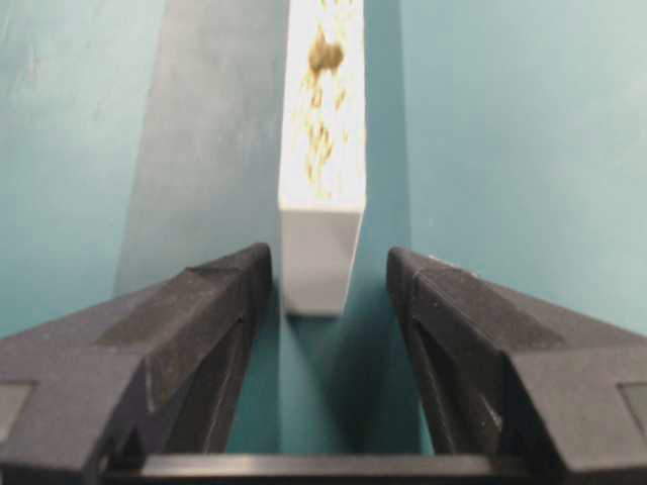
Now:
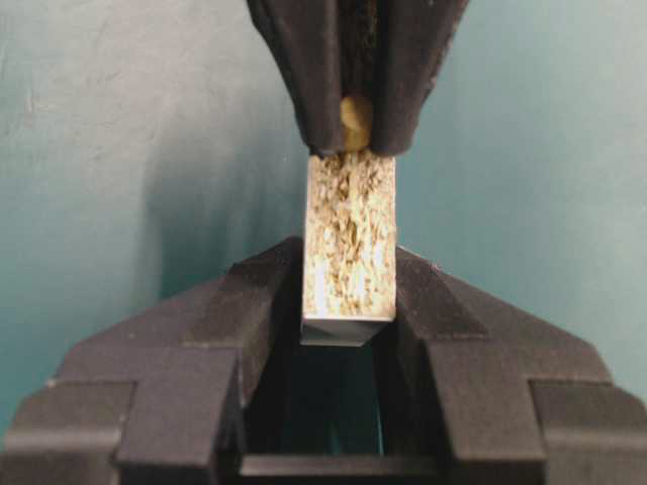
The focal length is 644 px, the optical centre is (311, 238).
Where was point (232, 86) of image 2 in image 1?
[227, 52]
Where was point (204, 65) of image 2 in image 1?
[201, 32]
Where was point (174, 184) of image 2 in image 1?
[168, 142]
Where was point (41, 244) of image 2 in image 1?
[37, 195]
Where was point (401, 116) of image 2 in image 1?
moved
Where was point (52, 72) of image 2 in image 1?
[54, 36]
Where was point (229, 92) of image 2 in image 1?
[225, 58]
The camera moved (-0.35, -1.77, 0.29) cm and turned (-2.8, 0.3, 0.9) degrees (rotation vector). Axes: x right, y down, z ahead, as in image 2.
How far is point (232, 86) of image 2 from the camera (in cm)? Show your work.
Match in image 1: (227, 52)
Lens distortion: small
Corrected for the turn = (227, 52) rotated by (2.8, -0.3, -0.9) degrees = (219, 19)
Shift in y = 19 − 86 = -67 px
Pixels from centre = 19 − 238 = -219 px
Depth = (focal length × move down − pixels from centre × move ahead) / shift = (644 × (-1.77) − (-219) × 0.29) / (-67) = (-1139.88 − (-63.51)) / (-67) = -1076.37 / (-67) = 16.1 cm
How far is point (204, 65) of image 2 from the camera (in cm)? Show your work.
Match in image 1: (201, 32)
Lens distortion: small
Corrected for the turn = (201, 32) rotated by (2.8, -0.3, -0.9) degrees = (192, -2)
Shift in y = -2 − 65 = -67 px
Pixels from centre = -2 − 238 = -240 px
Depth = (focal length × move down − pixels from centre × move ahead) / shift = (644 × (-1.77) − (-240) × 0.29) / (-67) = (-1139.88 − (-69.6)) / (-67) = -1070.28 / (-67) = 16.0 cm
